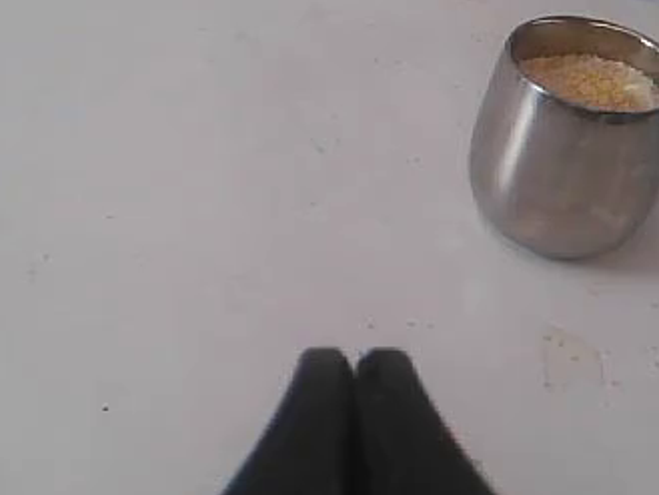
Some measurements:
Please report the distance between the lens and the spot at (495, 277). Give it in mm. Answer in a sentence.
The spot at (495, 277) is at a depth of 377 mm.
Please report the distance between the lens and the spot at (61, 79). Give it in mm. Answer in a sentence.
The spot at (61, 79) is at a depth of 453 mm.
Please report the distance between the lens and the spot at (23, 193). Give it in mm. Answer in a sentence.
The spot at (23, 193) is at a depth of 386 mm.
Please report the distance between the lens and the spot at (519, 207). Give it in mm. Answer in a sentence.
The spot at (519, 207) is at a depth of 363 mm.
